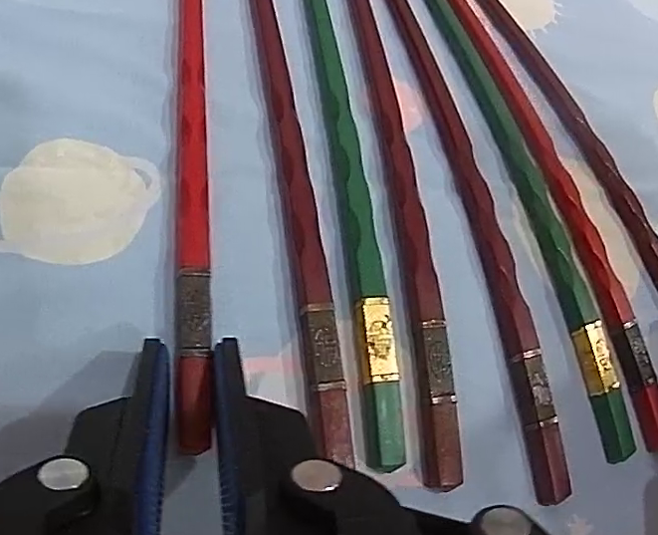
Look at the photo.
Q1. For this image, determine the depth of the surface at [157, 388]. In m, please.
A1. about 0.105 m

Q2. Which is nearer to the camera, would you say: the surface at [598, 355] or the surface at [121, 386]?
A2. the surface at [121, 386]

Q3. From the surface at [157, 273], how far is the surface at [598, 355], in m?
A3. about 0.120 m

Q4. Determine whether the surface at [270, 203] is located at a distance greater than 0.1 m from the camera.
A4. yes

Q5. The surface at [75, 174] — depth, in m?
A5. about 0.135 m

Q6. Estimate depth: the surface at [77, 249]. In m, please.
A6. about 0.129 m

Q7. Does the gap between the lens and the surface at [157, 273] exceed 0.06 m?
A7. yes

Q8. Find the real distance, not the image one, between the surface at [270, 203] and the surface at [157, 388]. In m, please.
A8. about 0.059 m

